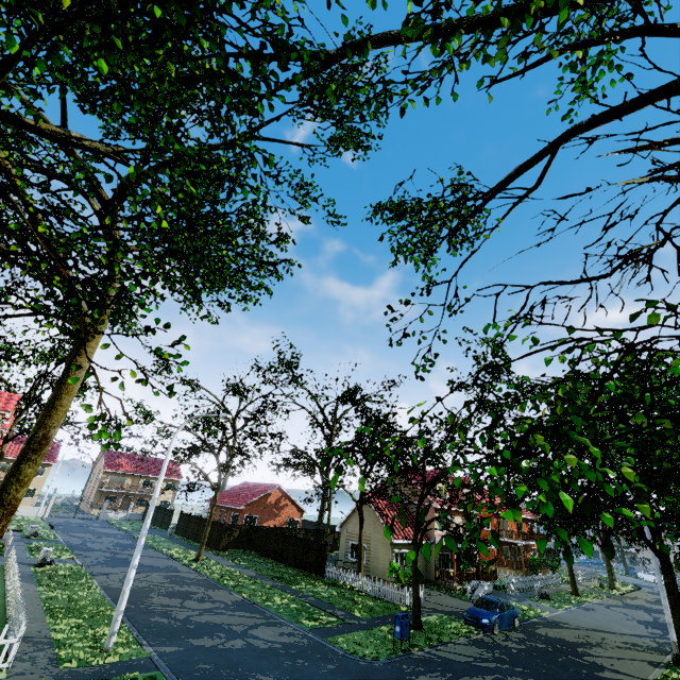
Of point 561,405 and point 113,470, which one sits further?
point 113,470

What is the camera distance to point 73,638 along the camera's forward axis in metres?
12.7

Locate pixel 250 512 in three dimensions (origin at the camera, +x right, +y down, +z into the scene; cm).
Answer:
(-1186, 2280, 4491)

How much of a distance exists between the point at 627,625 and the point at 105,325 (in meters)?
39.9

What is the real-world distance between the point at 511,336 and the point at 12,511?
64.7ft

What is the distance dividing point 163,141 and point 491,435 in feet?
23.0

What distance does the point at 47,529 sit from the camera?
1373 inches

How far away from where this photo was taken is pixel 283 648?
1410 cm

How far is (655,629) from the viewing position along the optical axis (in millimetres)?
24328

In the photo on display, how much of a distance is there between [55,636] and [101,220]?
19.6m

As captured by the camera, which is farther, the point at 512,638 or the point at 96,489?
the point at 96,489

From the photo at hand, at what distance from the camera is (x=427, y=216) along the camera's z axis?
12211 millimetres

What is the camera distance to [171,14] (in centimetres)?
823

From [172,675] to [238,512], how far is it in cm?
3635

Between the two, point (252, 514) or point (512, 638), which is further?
point (252, 514)

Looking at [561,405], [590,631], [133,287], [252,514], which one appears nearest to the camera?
[561,405]

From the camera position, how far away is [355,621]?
18.3 m

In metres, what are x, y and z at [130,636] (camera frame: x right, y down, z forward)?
(-8.32, 11.78, 13.48)

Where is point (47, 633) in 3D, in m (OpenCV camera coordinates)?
(-10.92, 10.96, 12.68)

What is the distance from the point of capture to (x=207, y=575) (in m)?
24.4

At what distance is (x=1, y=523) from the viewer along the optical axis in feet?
44.8

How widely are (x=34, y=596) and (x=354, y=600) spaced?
17.0m

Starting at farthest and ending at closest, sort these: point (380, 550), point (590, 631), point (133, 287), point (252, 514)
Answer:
point (252, 514) > point (380, 550) > point (590, 631) > point (133, 287)
